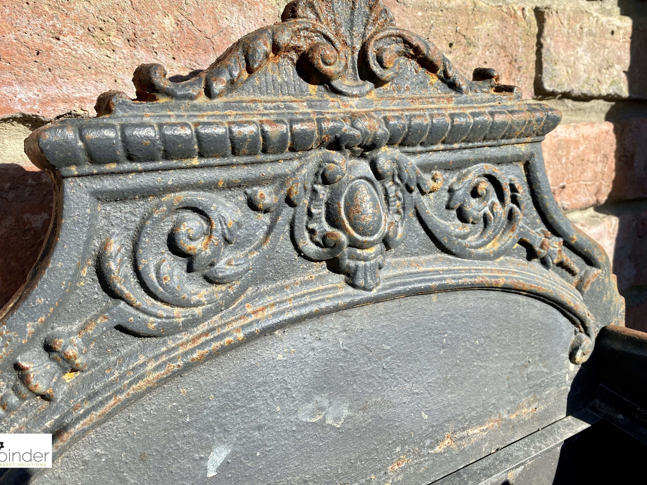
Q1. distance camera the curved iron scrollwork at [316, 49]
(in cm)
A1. Around 42.8 cm.

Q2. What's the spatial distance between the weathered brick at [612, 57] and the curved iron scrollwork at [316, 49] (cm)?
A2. About 39.6 cm, straight-line.

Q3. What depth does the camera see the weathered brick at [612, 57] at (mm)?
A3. The camera is 698 mm from the weathered brick at [612, 57].

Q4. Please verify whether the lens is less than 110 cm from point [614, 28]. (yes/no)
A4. Yes

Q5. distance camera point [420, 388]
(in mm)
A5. It's about 494 mm away.

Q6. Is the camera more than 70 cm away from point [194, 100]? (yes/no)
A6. No

